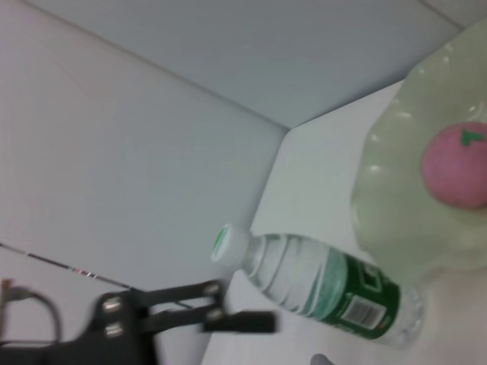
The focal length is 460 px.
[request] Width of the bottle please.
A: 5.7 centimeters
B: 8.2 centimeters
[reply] A
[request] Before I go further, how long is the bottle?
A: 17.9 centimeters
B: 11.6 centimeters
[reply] A
